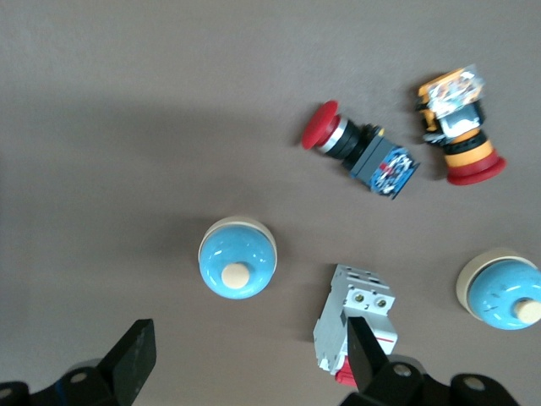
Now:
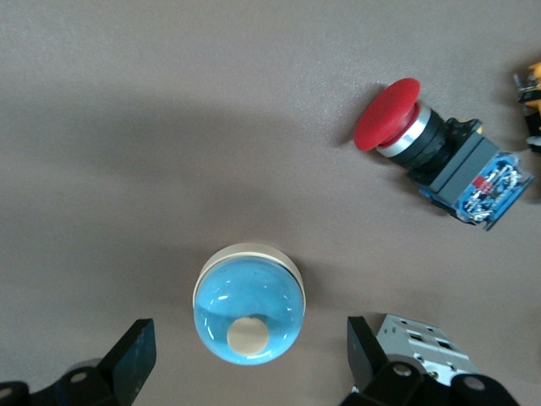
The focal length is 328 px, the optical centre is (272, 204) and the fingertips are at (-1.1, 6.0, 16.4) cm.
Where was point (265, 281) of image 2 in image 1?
[247, 241]
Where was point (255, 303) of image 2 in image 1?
[240, 254]
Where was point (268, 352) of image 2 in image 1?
[250, 286]
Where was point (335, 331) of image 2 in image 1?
[301, 277]
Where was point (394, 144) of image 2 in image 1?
[325, 144]
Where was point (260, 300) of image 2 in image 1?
[244, 253]
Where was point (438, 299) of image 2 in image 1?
[373, 251]
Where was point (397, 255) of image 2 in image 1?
[341, 220]
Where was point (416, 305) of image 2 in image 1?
[358, 257]
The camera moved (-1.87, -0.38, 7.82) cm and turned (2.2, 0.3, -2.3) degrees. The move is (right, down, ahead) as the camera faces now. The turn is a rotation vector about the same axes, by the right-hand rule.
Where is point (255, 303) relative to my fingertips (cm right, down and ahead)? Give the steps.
In image 1: (240, 254)
Lens distortion: small
Corrected for the turn = (240, 254) rotated by (-2.2, -0.3, 2.3) degrees = (236, 266)
Disparity in y = 266 - 303 = -37 px
Pixels from centre = 266 - 204 = 62 px
Depth = (focal length * move down - pixels from centre * move ahead) / disparity = (328 * (-0.38) - 62 * 7.82) / (-37) = (-124.64 - 484.84) / (-37) = -609.48 / (-37) = 16.5 cm
Right of the camera = (x - centre x) * depth / focal length = (255 - 272) * 16.5 / 328 = -0.9 cm
Down from the camera = (y - centre y) * depth / focal length = (303 - 204) * 16.5 / 328 = 5.0 cm
From the fingertips = (right, down, depth) - fingertips = (-0.9, 5.0, 16.5) - (-1.1, 6.0, 16.4) = (0.2, -1.0, 0.1) cm
Between the fingers? yes
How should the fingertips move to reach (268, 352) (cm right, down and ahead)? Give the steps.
In image 1: (250, 286)
Lens distortion: small
Corrected for the turn = (250, 286) rotated by (-2.2, -0.3, 2.3) degrees = (244, 299)
Disparity in y = 299 - 352 = -53 px
Pixels from centre = 299 - 204 = 95 px
Depth = (focal length * move down - pixels from centre * move ahead) / disparity = (328 * (-0.38) - 95 * 7.82) / (-53) = (-124.64 - 742.9) / (-53) = -867.54 / (-53) = 16.4 cm
Right of the camera = (x - centre x) * depth / focal length = (268 - 272) * 16.4 / 328 = -0.2 cm
Down from the camera = (y - centre y) * depth / focal length = (352 - 204) * 16.4 / 328 = 7.4 cm
From the fingertips = (right, down, depth) - fingertips = (-0.2, 7.4, 16.4) - (-1.1, 6.0, 16.4) = (0.9, 1.4, 0.0) cm
Between the fingers? maybe
